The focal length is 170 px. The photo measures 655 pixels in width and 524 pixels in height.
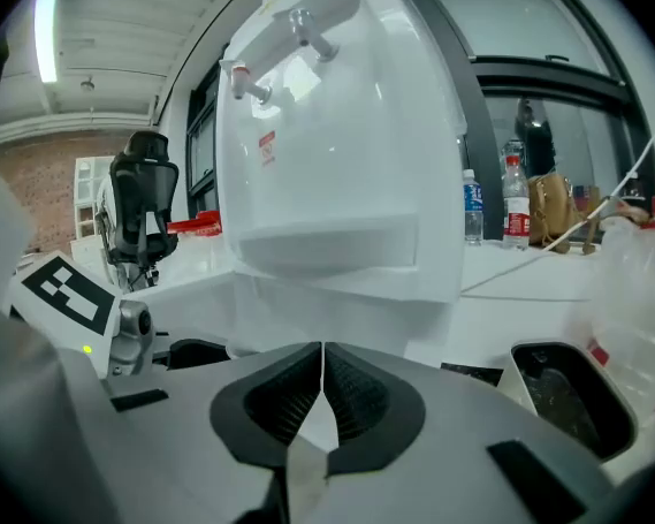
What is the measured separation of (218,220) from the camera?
1.126 feet

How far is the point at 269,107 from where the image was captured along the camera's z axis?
170 mm

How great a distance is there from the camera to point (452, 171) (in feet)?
0.26

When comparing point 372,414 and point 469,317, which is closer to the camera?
point 372,414

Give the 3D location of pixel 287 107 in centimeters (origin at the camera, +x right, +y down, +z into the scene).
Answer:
(-4.6, -17.7, 15.8)

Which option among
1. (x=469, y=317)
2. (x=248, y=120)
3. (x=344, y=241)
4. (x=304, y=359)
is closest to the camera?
(x=304, y=359)

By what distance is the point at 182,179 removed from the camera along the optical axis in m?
1.60

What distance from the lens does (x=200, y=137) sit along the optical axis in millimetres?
1468

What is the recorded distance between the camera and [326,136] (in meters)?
0.14

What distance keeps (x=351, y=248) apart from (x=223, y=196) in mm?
224

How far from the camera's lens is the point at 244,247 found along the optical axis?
0.21 meters

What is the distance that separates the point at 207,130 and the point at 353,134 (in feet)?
7.20

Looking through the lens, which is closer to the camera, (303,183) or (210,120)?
(303,183)

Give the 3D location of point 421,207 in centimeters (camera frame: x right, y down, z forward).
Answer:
(5.6, -3.2, 9.4)

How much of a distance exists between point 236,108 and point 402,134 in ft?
0.77

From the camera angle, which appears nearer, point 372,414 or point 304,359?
point 372,414

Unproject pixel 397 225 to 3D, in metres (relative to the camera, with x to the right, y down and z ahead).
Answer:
(0.042, -0.022, 0.099)

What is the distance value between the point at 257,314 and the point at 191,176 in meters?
2.33

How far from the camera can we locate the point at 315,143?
15.0 centimetres

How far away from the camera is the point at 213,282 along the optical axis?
0.771 feet

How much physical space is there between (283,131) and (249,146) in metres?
0.07

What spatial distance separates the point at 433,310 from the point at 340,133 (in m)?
0.18

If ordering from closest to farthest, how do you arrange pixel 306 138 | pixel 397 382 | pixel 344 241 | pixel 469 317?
pixel 397 382 < pixel 344 241 < pixel 306 138 < pixel 469 317
